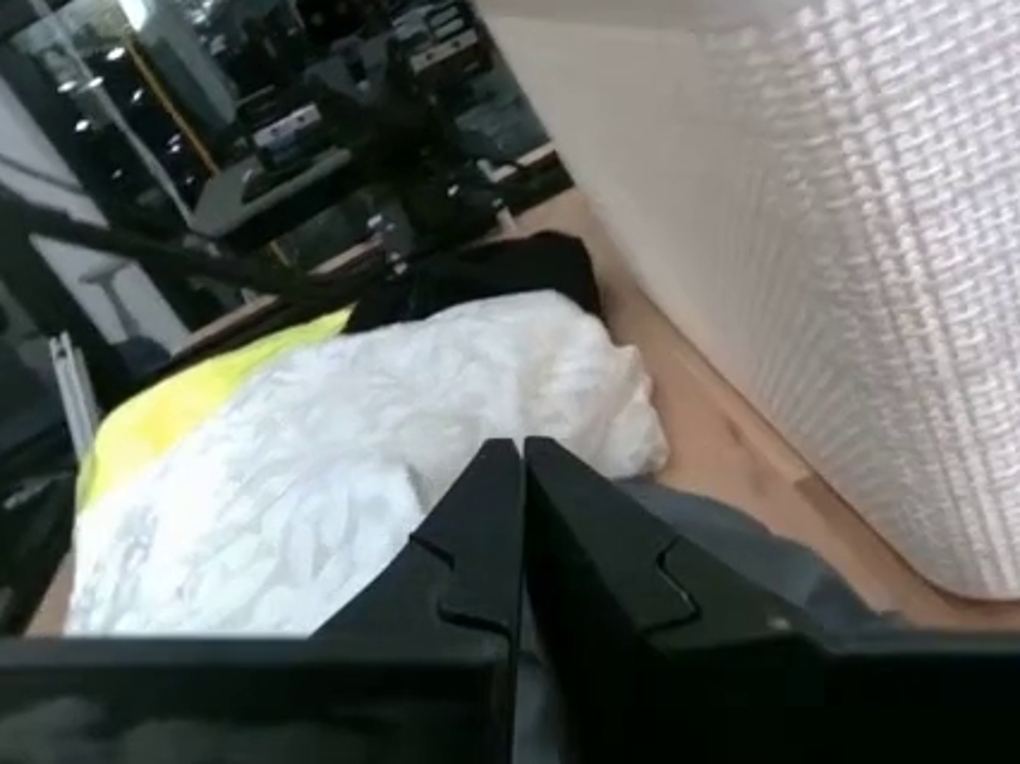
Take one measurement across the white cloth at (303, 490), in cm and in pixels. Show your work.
Physical size ≈ 32.8 cm
Edges: (72, 601), (611, 345)
Size in the image = √((611 − 72)² + (601 − 345)²) = 597 px
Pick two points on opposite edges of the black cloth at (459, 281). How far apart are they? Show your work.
Physical size ≈ 15.1 cm
Edges: (374, 287), (591, 272)
Size in the image = √((591 − 374)² + (287 − 272)²) = 218 px
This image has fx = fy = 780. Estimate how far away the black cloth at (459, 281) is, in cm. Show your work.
Depth = focal length × physical size ÷ size in the image = 780 × 15.1 ÷ 218 = 54.0 cm
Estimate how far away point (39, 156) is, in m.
3.541
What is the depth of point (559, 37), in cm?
28.0
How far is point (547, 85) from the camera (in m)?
0.372
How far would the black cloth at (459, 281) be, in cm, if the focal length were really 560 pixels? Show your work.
Depth = focal length × physical size ÷ size in the image = 560 × 15.1 ÷ 218 = 38.8 cm
